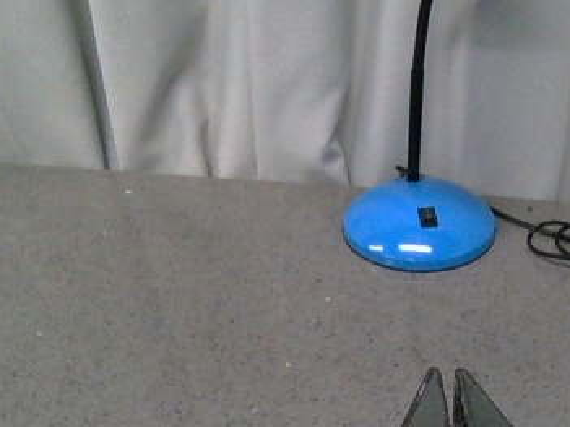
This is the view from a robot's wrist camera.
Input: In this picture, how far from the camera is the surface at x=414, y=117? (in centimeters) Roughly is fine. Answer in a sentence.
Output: The image puts the surface at x=414, y=117 at a depth of 57 centimeters.
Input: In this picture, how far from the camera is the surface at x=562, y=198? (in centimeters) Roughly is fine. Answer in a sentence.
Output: The image puts the surface at x=562, y=198 at a depth of 62 centimeters.
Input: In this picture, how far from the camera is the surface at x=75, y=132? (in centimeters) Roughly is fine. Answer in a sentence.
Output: The image puts the surface at x=75, y=132 at a depth of 74 centimeters.
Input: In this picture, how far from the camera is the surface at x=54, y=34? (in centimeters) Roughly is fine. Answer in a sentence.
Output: The image puts the surface at x=54, y=34 at a depth of 68 centimeters.
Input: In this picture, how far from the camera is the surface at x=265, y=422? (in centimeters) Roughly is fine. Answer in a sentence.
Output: The image puts the surface at x=265, y=422 at a depth of 41 centimeters.
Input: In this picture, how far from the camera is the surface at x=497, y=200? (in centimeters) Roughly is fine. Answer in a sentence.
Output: The image puts the surface at x=497, y=200 at a depth of 62 centimeters.
